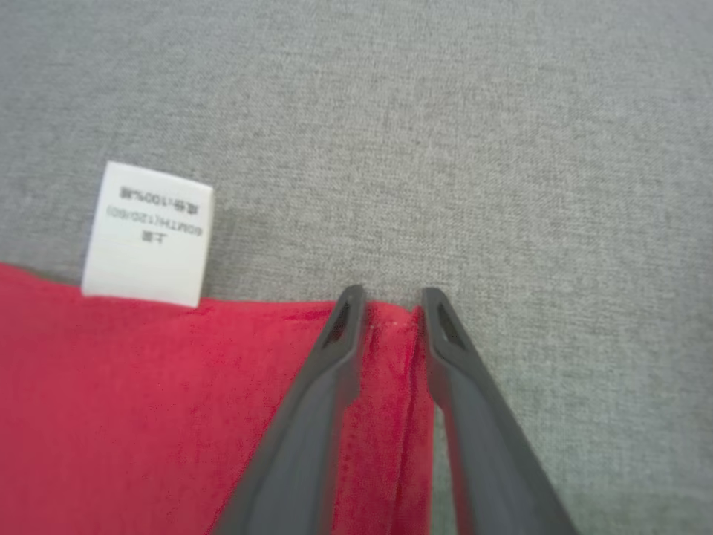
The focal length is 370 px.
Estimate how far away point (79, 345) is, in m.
0.091
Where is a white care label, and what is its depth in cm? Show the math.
Pixel: (146, 257)
Edges: (139, 298), (161, 172)
Span in the image = sqrt((161 - 139)^2 + (298 - 172)^2) = 128 px
True span ≈ 3.2 cm
Depth = focal length * true span / span in the image = 370 * 3.2 / 128 = 9.2 cm
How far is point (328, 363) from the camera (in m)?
0.073
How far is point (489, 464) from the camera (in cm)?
5.7
